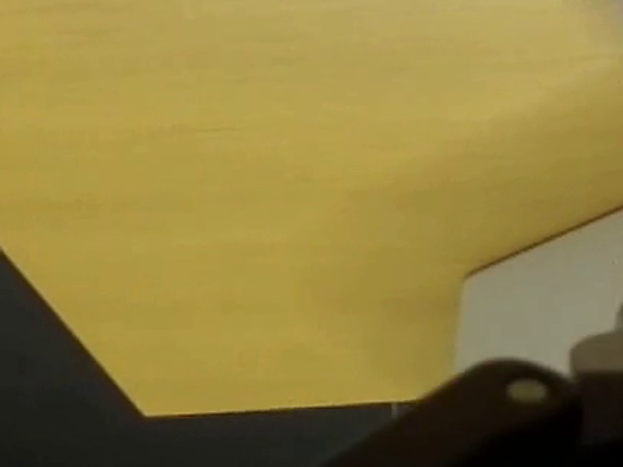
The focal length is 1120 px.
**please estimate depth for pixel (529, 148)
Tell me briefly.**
Approximately 0.698 metres.

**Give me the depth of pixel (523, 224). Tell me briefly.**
0.768 metres or so.

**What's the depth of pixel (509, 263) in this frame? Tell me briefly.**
The camera is 0.798 metres from pixel (509, 263).

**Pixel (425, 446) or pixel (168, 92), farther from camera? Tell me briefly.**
pixel (168, 92)

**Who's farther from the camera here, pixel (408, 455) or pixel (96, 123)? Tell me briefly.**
That's pixel (96, 123).

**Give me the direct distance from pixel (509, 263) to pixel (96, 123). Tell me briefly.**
That's roughly 0.298 metres.

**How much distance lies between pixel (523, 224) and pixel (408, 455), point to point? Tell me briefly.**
0.675 metres

